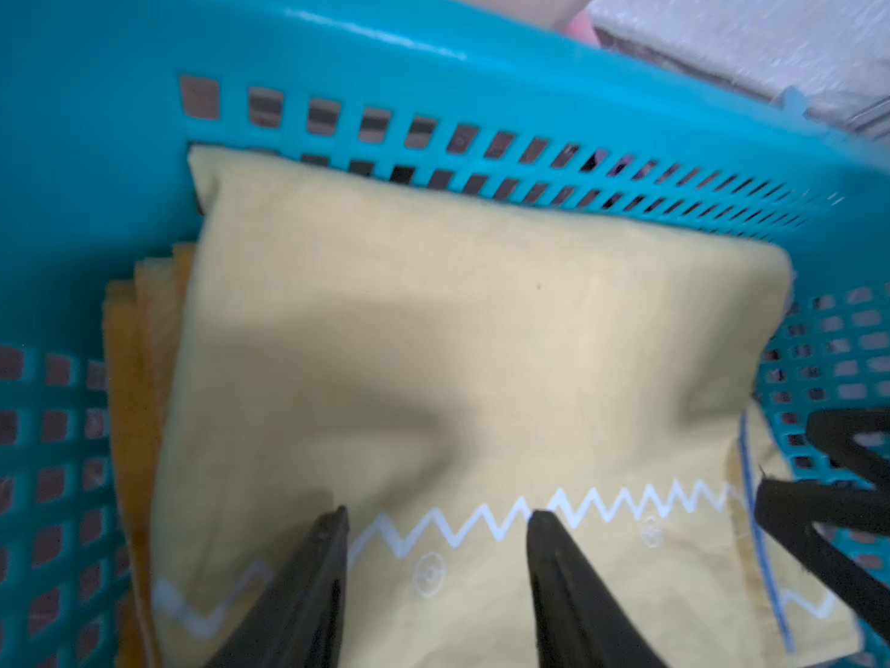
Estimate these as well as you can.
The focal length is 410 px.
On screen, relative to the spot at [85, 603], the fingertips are higher.
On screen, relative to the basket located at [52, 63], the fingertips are lower.
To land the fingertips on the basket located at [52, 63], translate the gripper 6.1 cm to the left, 9.0 cm up and 1.2 cm forward.
